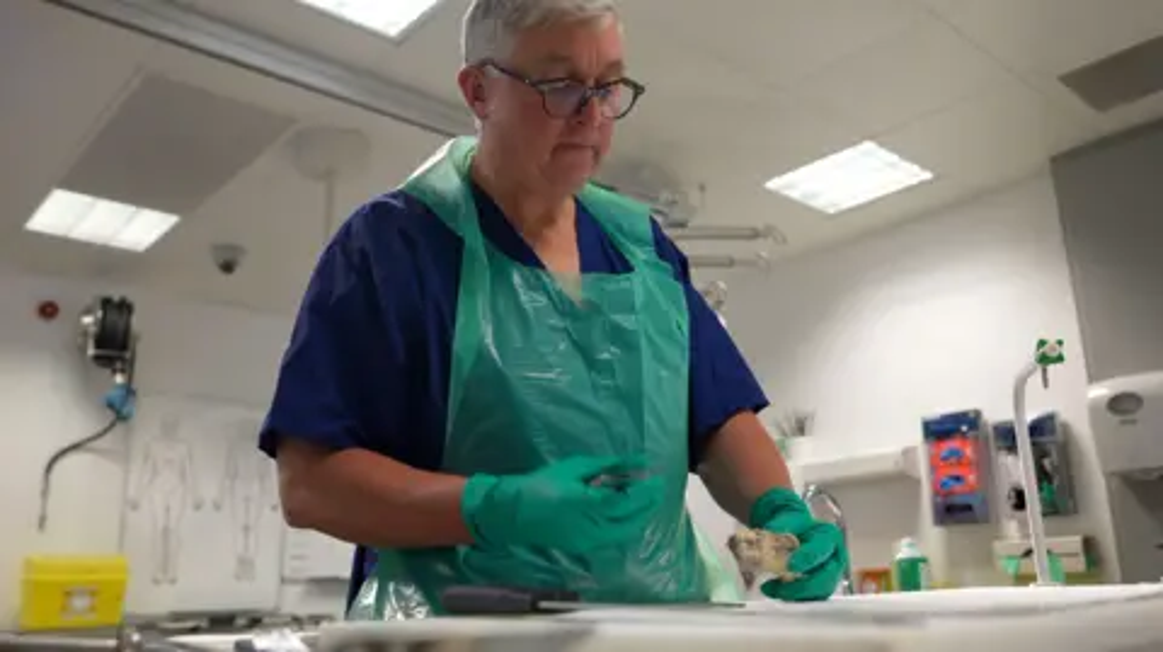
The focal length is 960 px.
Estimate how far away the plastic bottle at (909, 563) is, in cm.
293.0
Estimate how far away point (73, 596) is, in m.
3.346
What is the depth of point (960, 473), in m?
3.039
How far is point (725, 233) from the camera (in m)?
2.743
